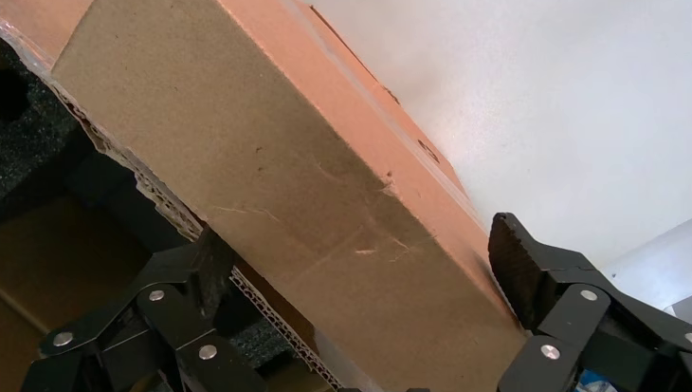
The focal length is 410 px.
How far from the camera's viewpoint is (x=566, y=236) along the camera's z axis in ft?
1.386

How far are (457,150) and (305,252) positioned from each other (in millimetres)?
293

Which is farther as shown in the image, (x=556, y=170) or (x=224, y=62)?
(x=556, y=170)

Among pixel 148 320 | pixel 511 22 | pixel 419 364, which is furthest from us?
pixel 511 22

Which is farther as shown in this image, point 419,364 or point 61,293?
point 61,293

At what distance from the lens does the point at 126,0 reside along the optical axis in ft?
0.349

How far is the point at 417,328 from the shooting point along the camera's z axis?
13.3 cm

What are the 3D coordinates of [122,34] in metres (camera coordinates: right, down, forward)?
(-0.061, -0.044, 0.110)

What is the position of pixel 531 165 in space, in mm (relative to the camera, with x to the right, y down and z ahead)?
(174, -28, 395)

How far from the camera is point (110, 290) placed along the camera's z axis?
0.439m

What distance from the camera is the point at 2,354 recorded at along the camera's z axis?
1.103ft

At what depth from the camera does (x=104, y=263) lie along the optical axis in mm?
448

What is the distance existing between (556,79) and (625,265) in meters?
0.672

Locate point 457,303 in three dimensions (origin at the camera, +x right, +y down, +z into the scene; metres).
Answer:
(0.034, 0.033, 0.129)

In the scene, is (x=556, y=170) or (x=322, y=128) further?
(x=556, y=170)

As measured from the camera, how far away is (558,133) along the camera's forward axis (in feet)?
1.258

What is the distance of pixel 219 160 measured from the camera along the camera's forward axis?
121 millimetres

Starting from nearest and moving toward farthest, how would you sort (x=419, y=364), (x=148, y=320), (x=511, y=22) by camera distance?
(x=148, y=320) < (x=419, y=364) < (x=511, y=22)

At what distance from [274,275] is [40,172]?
30.8 cm

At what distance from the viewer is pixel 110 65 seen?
114 mm

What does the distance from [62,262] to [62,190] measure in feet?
0.247

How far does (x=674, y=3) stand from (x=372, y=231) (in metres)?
0.376

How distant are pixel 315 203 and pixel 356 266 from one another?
0.079ft
